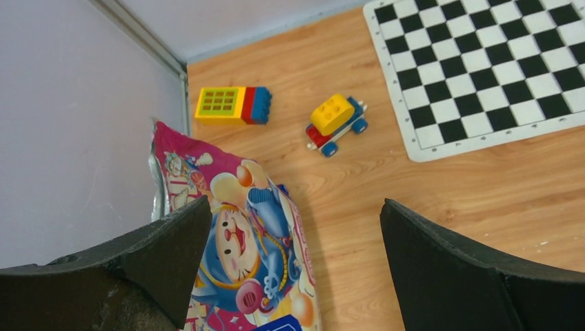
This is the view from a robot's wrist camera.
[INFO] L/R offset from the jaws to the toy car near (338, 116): 0.06 m to the right.
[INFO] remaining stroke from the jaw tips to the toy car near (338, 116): 0.26 m.
